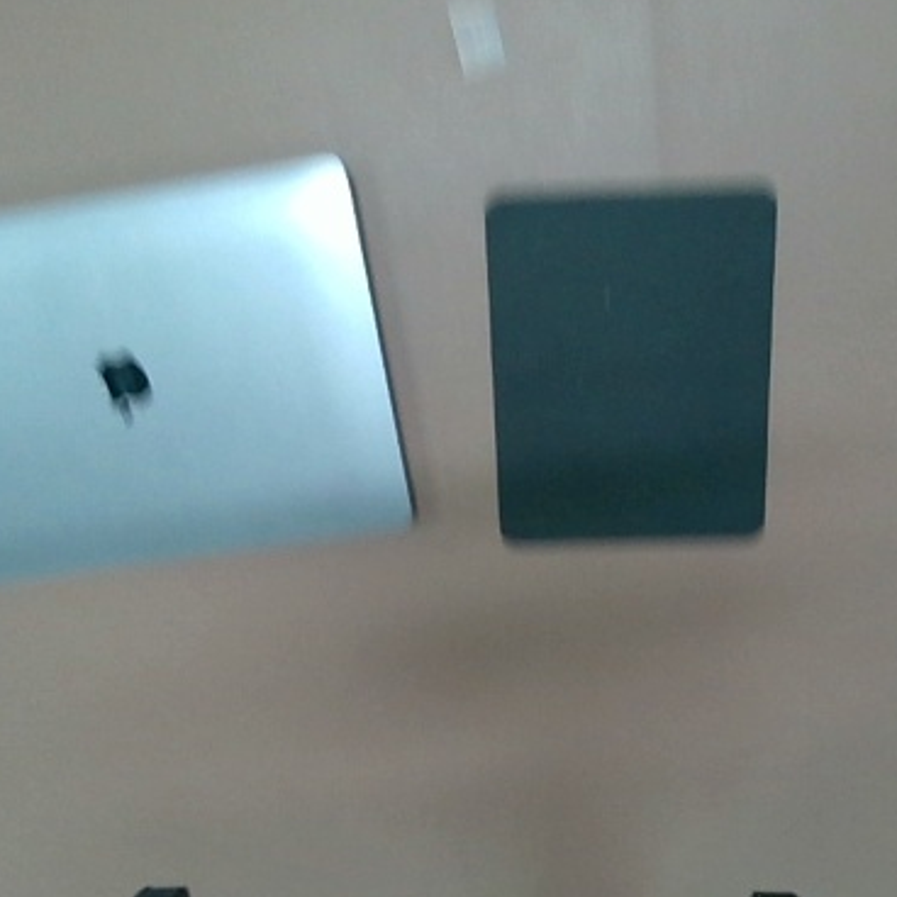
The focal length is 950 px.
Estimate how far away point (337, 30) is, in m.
0.496
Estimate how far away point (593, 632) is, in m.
0.606
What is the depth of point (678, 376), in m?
0.552
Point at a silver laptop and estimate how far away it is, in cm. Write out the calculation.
Pixel: (125, 376)
Opposite edges: (91, 199), (151, 560)
Span in pixels = √((151 - 91)² + (560 - 199)²) = 366 px
Real span ≈ 21.2 cm
Distance from the camera = focal length × real span / span in pixels = 950 × 21.2 / 366 = 55.0 cm
